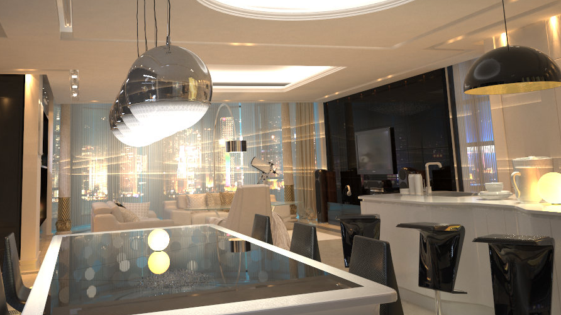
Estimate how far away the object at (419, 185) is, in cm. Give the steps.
Edges: (417, 172), (420, 194)
Physical size ≈ 21.4 cm
Size in pixels = √((420 − 417)² + (194 − 172)²) = 22 px
Focal length ≈ 560 px
Depth = focal length × physical size / size in pixels = 560 × 21.4 / 22 = 544.7 cm
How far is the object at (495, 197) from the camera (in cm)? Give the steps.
Edges: (478, 195), (509, 197)
Physical size ≈ 24.8 cm
Size in pixels = √((509 − 478)² + (197 − 195)²) = 31 px
Depth = focal length × physical size / size in pixels = 560 × 24.8 / 31 = 448.0 cm
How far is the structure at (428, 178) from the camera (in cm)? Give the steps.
Edges: (429, 162), (430, 194)
Physical size ≈ 30.6 cm
Size in pixels = √((430 − 429)² + (194 − 162)²) = 32 px
Depth = focal length × physical size / size in pixels = 560 × 30.6 / 32 = 535.5 cm
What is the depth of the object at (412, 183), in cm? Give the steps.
Edges: (411, 173), (412, 194)
Physical size ≈ 21.1 cm
Size in pixels = √((412 − 411)² + (194 − 173)²) = 21 px
Depth = focal length × physical size / size in pixels = 560 × 21.1 / 21 = 562.7 cm
